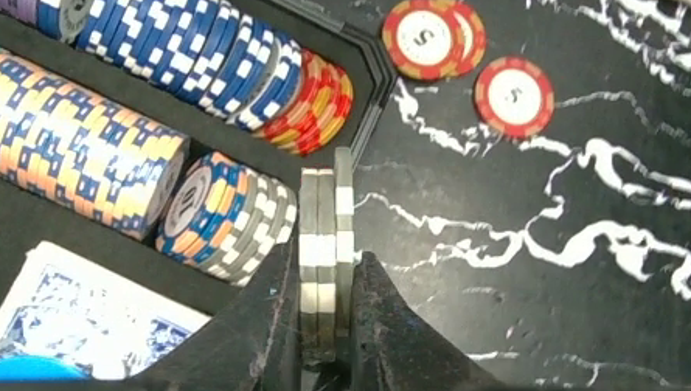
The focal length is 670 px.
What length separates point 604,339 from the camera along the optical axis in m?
0.310

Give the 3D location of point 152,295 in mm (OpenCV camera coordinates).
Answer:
(-63, 33, 218)

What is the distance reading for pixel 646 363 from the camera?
0.311 meters

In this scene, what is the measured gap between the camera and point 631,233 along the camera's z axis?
1.056 feet

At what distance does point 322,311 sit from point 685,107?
0.945 feet

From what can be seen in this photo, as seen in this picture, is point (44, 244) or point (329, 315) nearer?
point (329, 315)

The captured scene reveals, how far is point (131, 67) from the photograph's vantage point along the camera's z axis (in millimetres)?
234

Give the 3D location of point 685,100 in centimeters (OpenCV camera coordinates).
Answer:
(17.4, -4.9, 34.2)

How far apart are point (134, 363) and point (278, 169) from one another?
0.266 feet

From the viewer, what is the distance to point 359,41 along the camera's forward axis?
0.841 ft

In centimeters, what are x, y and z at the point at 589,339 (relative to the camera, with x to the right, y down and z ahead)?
(11.1, 6.6, 30.8)

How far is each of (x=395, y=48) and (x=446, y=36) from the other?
0.026m

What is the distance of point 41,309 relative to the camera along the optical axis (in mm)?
208

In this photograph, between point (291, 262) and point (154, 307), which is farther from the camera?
point (154, 307)

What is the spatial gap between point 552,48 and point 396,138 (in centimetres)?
9.5

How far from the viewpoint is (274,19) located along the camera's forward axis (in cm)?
25.3

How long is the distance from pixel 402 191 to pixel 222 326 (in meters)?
0.210

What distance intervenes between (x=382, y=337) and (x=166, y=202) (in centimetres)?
14.5

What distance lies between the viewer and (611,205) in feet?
1.059

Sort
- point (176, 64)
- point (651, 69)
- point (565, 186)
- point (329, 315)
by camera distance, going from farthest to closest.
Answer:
1. point (651, 69)
2. point (565, 186)
3. point (176, 64)
4. point (329, 315)

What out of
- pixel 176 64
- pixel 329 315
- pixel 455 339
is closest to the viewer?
pixel 329 315

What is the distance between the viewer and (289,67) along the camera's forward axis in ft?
0.776

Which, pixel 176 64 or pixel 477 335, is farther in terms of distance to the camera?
pixel 477 335
